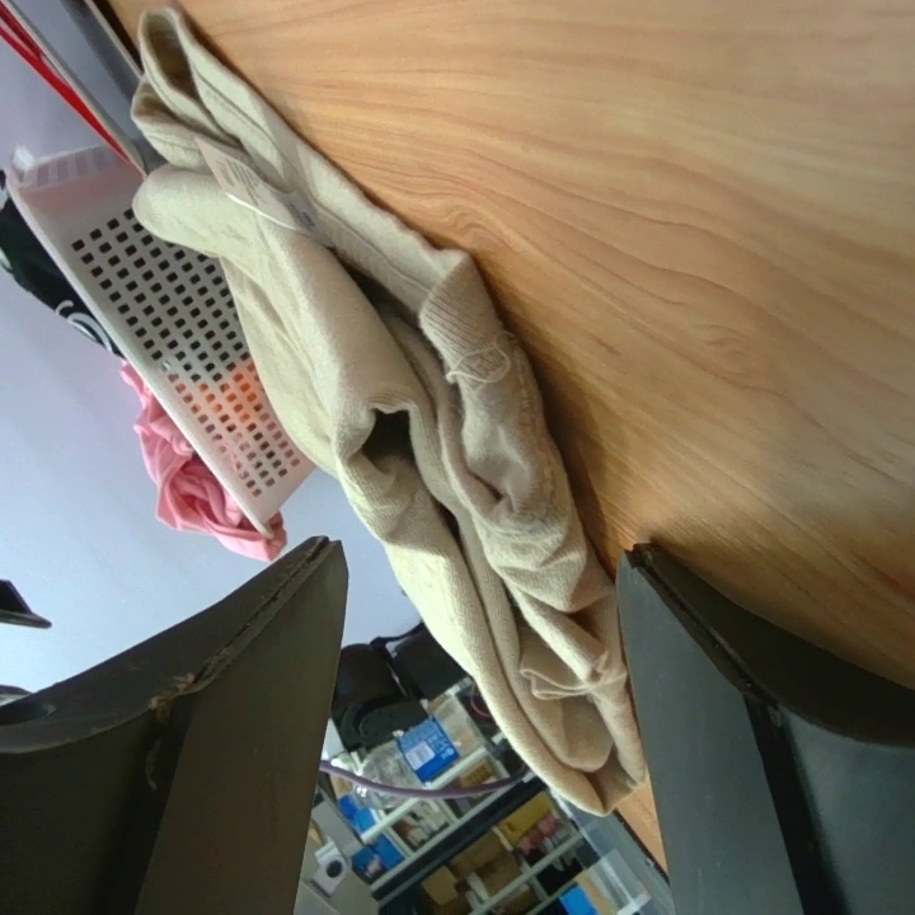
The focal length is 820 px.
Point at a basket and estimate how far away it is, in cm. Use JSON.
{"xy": [151, 284], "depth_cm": 59.9}
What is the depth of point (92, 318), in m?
0.588
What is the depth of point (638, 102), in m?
0.074
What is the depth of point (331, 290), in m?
0.179
